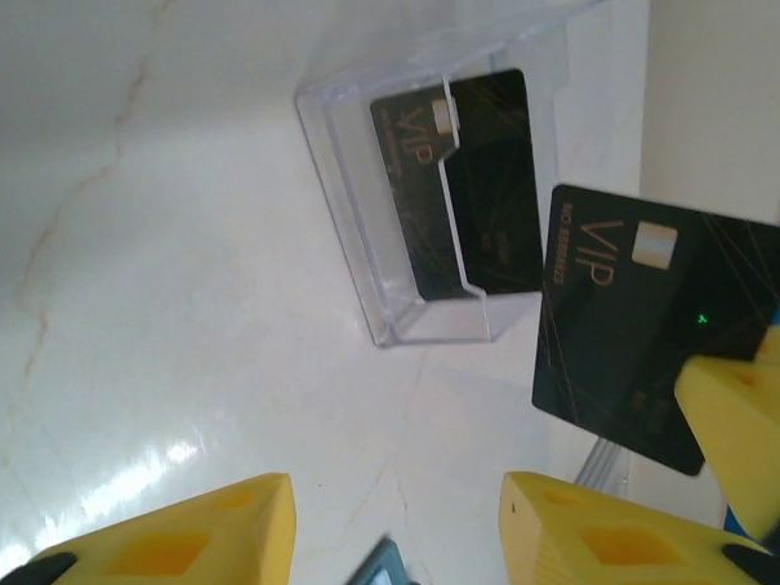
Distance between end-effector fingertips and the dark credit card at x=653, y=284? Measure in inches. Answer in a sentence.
The Euclidean distance from the gripper fingertips to the dark credit card at x=653, y=284 is 3.2 inches.
